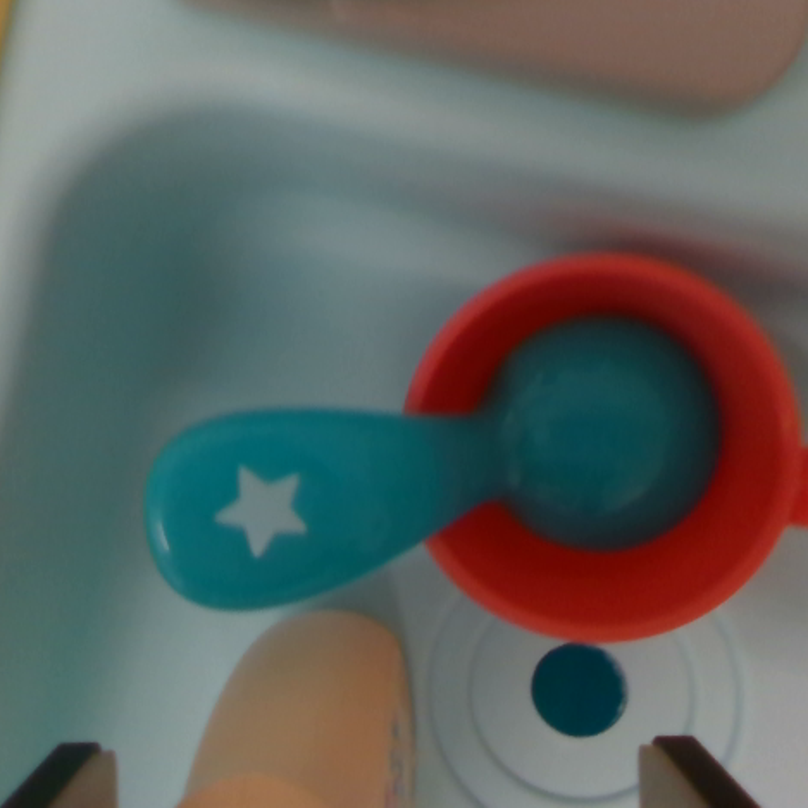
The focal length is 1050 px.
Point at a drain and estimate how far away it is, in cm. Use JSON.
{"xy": [579, 689], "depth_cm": 20.3}
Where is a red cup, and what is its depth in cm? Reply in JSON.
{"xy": [755, 447], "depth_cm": 16.4}
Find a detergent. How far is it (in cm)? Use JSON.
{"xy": [309, 715], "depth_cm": 15.1}
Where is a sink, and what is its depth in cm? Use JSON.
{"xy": [81, 326], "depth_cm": 16.3}
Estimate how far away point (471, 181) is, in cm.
15.8
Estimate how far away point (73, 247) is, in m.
0.153
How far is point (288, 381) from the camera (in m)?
0.202
